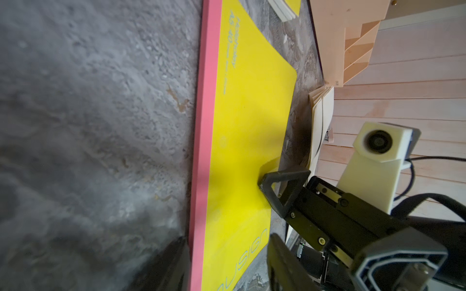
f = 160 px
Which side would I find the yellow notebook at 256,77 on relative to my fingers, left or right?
Right.
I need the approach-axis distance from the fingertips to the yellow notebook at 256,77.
8.2 cm.
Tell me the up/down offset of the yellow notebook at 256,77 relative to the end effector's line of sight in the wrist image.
7.7 cm up.
